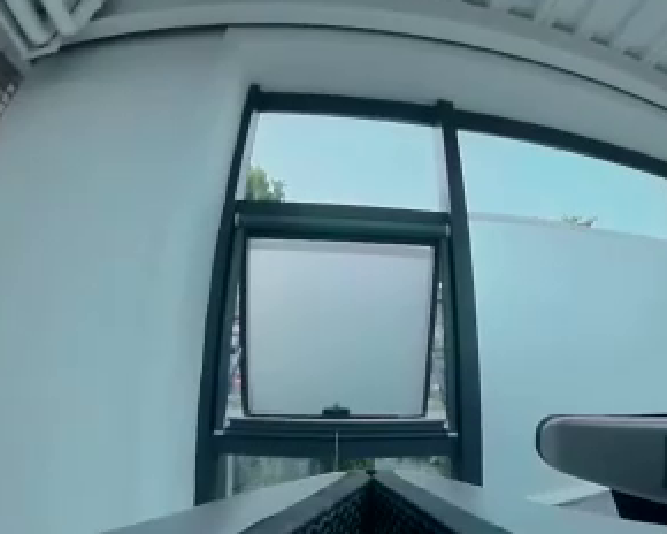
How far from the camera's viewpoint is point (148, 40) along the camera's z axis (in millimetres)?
1356

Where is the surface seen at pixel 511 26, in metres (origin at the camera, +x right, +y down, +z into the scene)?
(0.773, -1.110, 1.304)

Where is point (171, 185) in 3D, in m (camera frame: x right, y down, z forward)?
(-0.521, -0.267, 1.074)

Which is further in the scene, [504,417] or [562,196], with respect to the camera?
[562,196]

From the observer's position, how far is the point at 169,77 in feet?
4.14

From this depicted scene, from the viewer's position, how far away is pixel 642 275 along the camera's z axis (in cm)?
138.2

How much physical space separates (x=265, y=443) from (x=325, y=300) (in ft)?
2.01

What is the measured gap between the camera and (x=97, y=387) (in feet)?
2.77

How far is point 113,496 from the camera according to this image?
744mm

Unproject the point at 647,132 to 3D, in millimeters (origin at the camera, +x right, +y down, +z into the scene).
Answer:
(1752, -820, 1485)

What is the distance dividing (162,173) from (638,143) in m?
2.42

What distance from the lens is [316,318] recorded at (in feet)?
4.72

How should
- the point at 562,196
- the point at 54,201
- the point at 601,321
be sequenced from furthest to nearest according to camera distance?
the point at 562,196
the point at 601,321
the point at 54,201

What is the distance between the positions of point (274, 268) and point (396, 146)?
0.80 m

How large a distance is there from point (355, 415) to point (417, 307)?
1.805 ft

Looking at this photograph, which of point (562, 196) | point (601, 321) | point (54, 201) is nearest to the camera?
point (54, 201)

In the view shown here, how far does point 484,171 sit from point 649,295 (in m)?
1.07

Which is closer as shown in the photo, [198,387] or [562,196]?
[198,387]

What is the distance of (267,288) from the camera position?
1430 mm

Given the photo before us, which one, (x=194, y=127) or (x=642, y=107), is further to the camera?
(x=642, y=107)

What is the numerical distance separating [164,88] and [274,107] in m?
0.53

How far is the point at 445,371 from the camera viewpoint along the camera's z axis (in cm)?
120.2

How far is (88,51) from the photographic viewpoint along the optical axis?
52.52 inches
